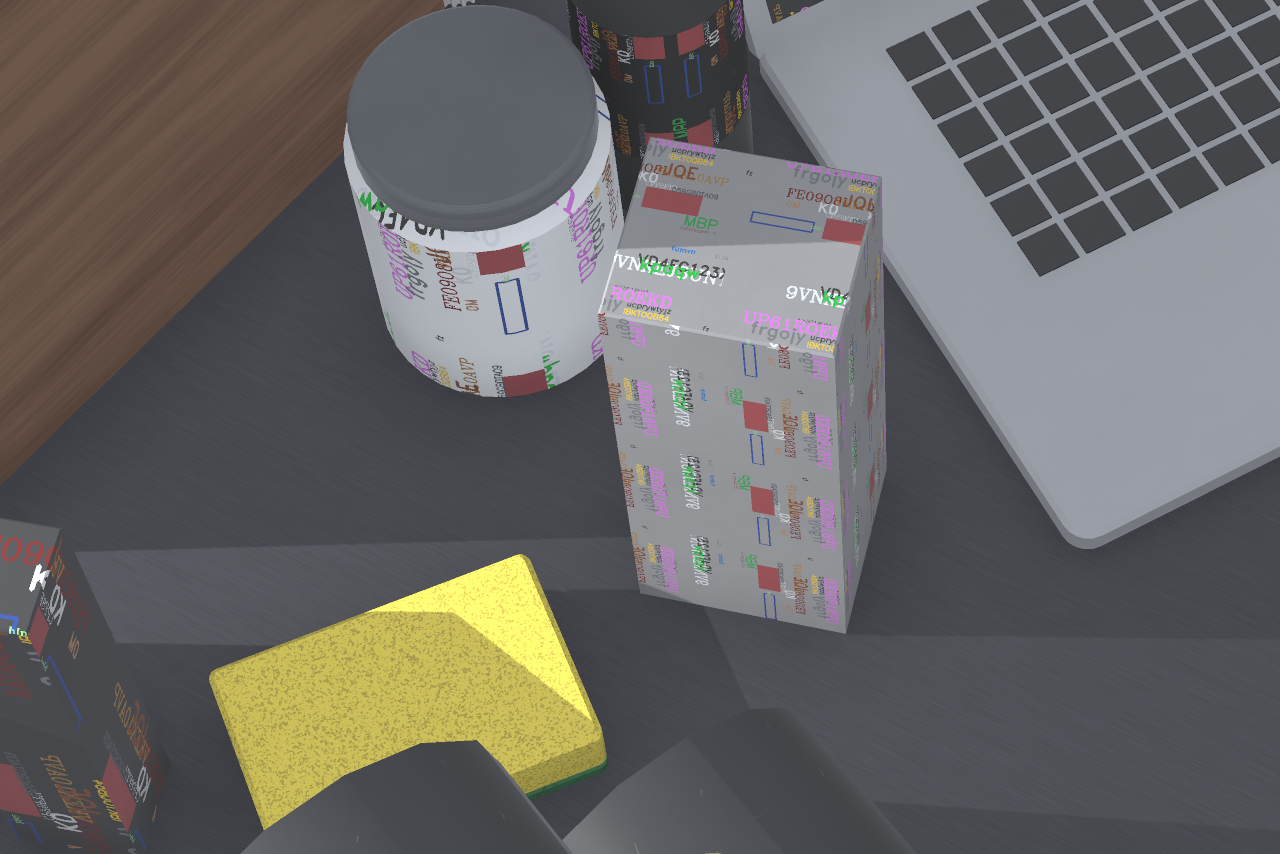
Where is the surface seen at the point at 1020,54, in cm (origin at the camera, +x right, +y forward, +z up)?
(13.8, 130.2, 13.5)

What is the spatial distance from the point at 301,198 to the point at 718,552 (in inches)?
9.24

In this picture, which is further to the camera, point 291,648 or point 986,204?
point 986,204

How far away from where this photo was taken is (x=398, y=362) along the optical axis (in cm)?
127.2

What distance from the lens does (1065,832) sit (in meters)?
1.169

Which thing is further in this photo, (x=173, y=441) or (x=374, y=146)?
(x=173, y=441)

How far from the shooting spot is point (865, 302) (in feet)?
3.582

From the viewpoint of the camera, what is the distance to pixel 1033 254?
4.136 ft

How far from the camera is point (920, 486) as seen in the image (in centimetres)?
123.4

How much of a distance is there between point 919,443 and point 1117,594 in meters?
0.088

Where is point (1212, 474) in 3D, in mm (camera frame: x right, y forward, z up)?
(194, 1216, -16)

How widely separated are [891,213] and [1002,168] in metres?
0.043

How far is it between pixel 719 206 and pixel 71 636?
233mm

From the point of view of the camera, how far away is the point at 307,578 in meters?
1.233

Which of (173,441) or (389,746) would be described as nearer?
(389,746)

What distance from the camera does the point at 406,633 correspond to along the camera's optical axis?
1.188m

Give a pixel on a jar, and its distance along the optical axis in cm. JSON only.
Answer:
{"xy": [485, 197], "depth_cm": 115.7}

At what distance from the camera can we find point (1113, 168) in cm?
127.5
